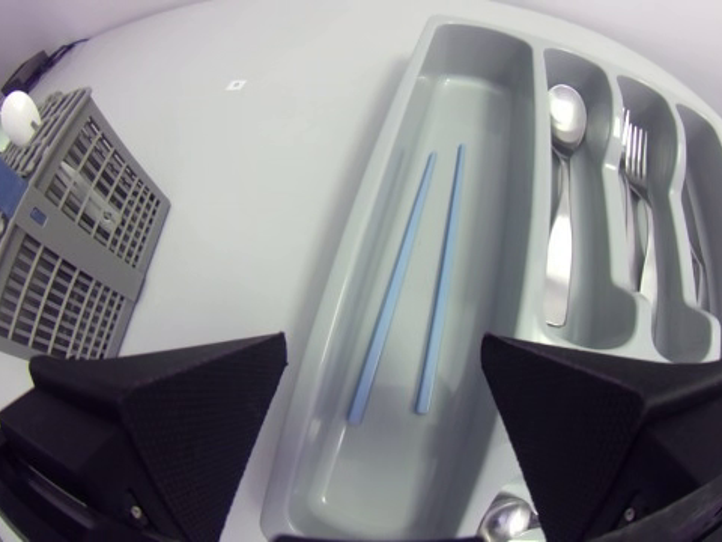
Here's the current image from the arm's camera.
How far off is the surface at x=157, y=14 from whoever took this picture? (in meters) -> Depth: 0.44 meters.
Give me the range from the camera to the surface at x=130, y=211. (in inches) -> 7 inches from the camera.
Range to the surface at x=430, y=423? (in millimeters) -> Estimated at 160 millimeters.
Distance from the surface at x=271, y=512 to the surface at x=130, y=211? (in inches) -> I get 7 inches.
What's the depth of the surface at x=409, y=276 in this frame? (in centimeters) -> Roughly 19 centimeters.
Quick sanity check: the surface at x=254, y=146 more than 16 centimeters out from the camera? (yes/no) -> Yes.
